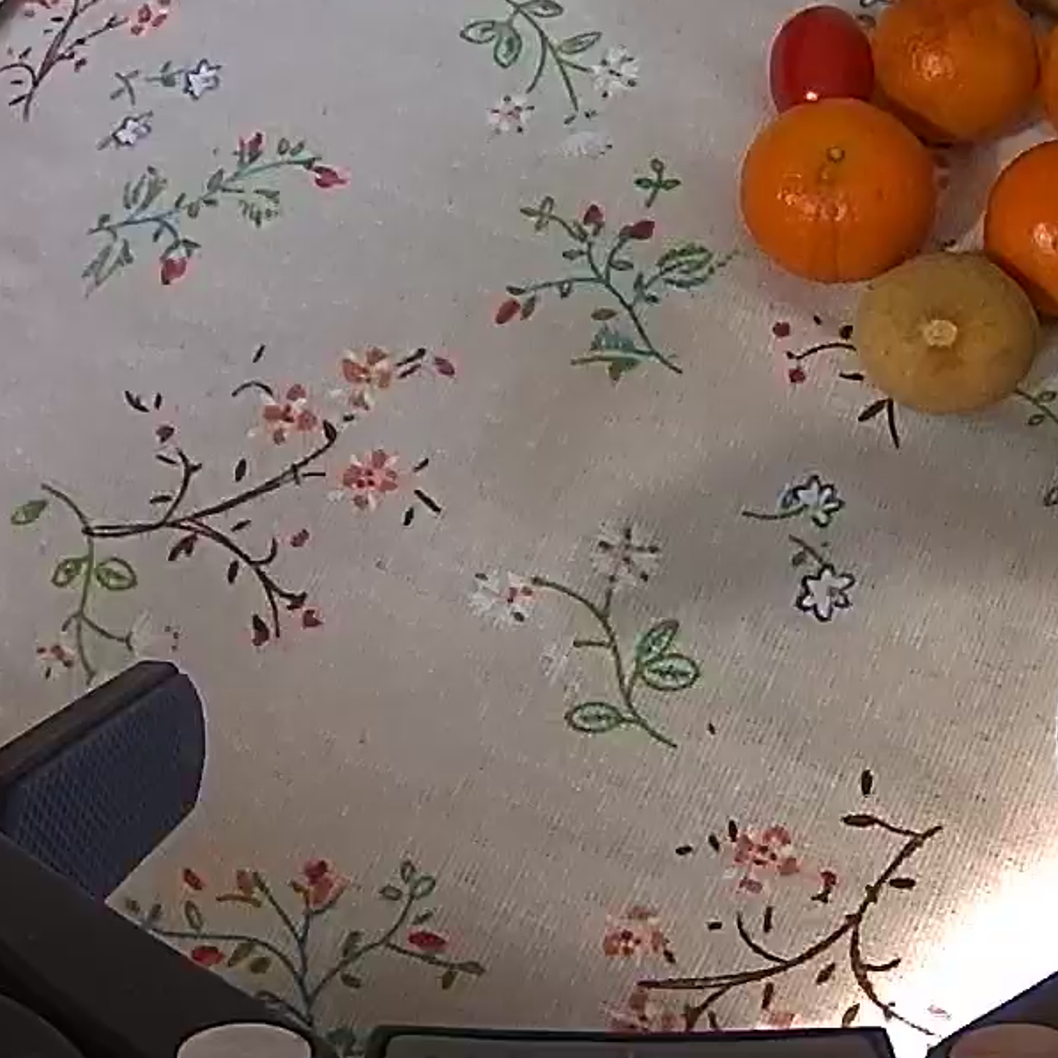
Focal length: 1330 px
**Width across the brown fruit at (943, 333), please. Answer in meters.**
0.029 meters

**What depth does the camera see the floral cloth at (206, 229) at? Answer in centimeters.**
24.9 centimeters

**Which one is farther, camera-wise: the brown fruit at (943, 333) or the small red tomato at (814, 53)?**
The small red tomato

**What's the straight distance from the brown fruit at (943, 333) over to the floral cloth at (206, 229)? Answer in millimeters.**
142 millimeters

